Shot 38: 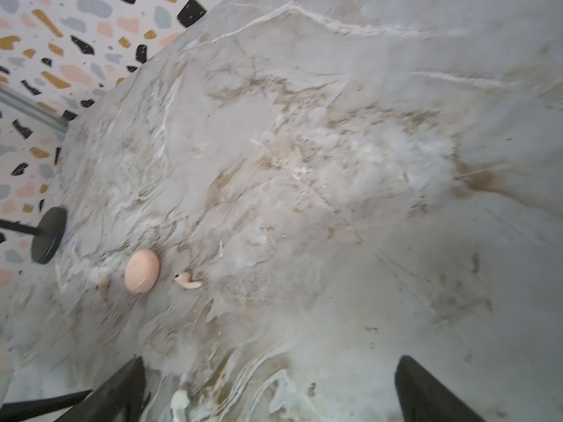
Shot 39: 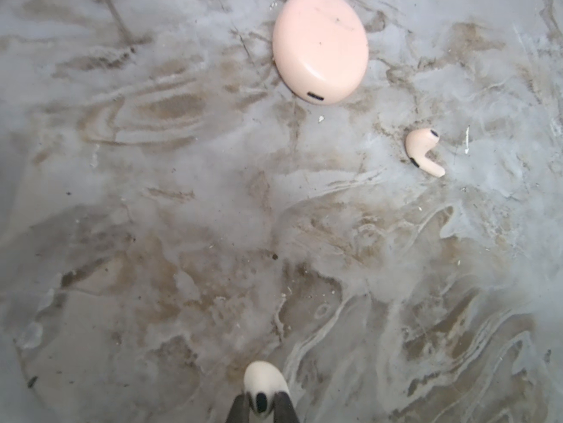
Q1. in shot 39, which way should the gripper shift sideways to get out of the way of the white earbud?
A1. left

